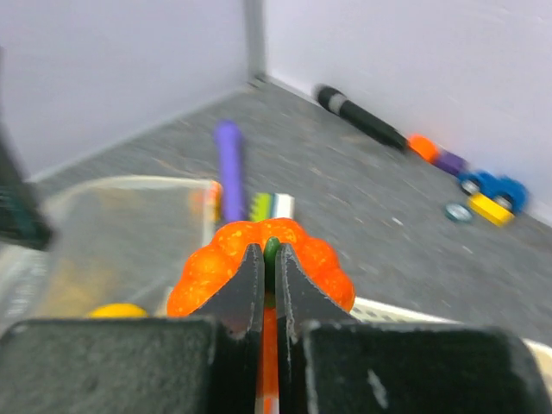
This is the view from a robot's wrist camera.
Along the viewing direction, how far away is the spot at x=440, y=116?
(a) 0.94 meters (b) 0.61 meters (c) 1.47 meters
(b)
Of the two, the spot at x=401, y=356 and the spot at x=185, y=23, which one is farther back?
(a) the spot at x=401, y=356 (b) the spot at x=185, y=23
(b)
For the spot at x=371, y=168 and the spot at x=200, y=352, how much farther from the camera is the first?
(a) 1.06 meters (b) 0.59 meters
(b)
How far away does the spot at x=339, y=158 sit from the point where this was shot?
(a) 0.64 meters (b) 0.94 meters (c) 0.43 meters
(a)
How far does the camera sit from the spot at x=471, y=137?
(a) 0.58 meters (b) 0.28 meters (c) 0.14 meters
(a)
